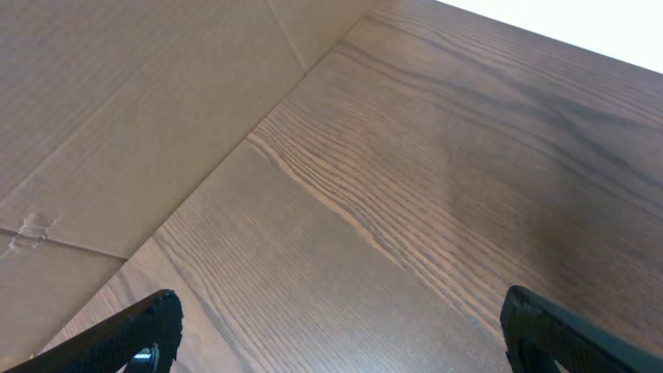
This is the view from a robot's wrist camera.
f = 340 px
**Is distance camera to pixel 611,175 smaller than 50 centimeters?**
yes

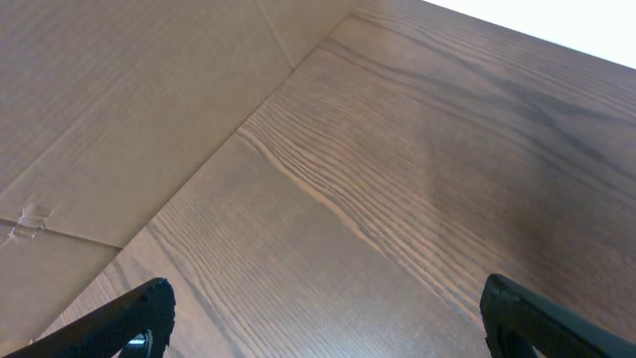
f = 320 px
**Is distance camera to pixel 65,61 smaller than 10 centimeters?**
no

